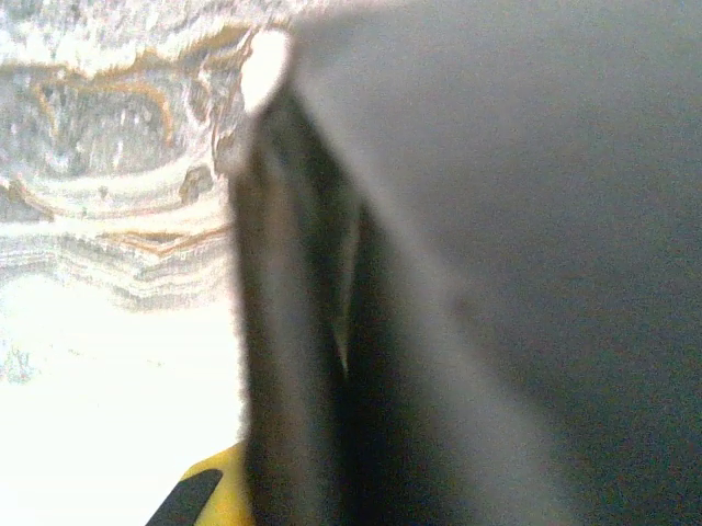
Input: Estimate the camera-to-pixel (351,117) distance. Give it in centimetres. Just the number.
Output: 10.9
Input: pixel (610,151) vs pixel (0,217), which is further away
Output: pixel (610,151)
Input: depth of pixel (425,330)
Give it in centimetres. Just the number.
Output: 13.2
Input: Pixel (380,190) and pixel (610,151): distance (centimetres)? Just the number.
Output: 6.9
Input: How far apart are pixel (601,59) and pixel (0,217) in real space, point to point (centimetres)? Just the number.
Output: 15.9
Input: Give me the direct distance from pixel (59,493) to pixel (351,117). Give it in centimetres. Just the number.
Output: 14.3
